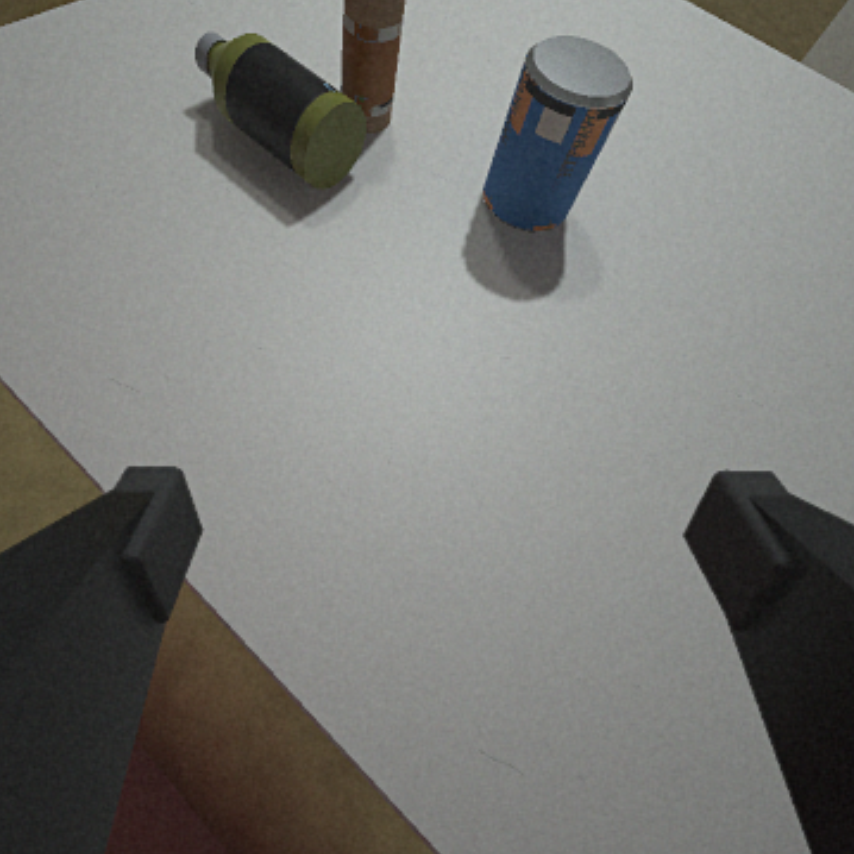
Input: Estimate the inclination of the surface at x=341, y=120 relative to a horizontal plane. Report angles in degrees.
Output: 89
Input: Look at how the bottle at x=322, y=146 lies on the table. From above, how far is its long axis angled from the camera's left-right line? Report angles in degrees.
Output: 41
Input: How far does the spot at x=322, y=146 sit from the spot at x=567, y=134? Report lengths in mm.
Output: 172
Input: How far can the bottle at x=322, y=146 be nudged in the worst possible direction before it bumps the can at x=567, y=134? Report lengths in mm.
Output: 102
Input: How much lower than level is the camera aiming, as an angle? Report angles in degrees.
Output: 61
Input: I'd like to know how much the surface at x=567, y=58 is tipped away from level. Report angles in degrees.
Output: 0
